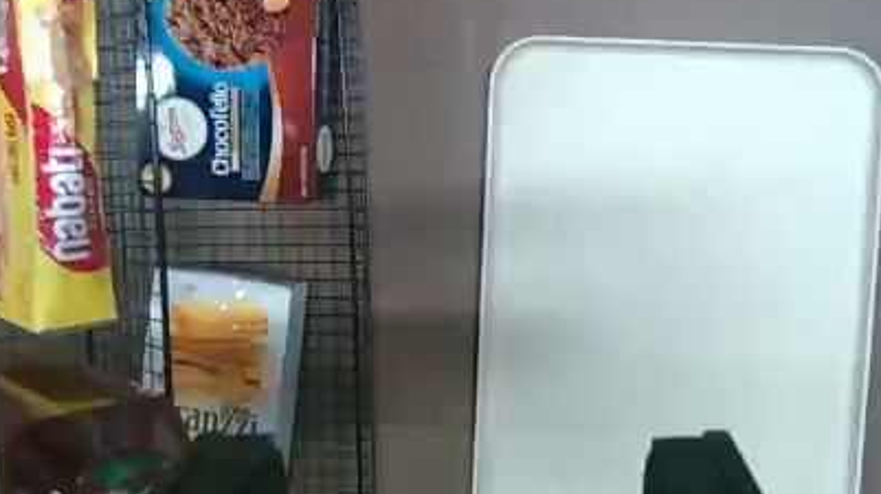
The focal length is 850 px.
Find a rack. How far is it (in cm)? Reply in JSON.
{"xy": [354, 308], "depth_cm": 61.3}
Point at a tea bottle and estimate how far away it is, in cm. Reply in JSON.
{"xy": [53, 459], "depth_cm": 32.8}
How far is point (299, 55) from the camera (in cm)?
54.2
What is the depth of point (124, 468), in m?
0.320
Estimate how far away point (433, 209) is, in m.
0.605
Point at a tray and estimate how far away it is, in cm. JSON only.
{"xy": [677, 290], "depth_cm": 59.5}
